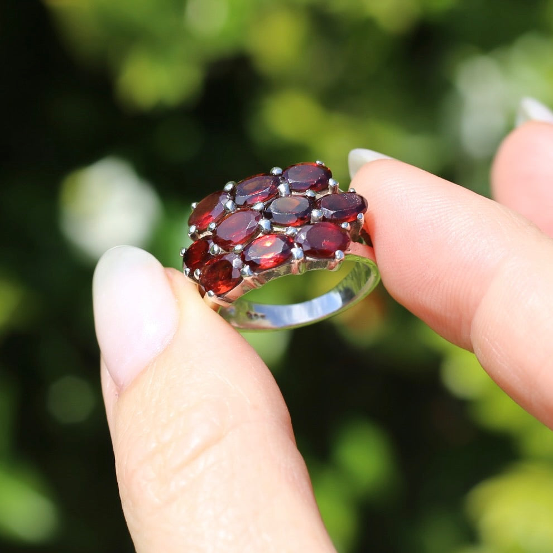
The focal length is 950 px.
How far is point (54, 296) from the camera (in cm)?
13.3
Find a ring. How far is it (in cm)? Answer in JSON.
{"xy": [279, 245], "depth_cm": 10.0}
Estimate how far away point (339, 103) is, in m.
0.145
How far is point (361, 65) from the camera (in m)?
0.143
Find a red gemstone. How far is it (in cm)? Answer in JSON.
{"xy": [322, 239], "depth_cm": 10.1}
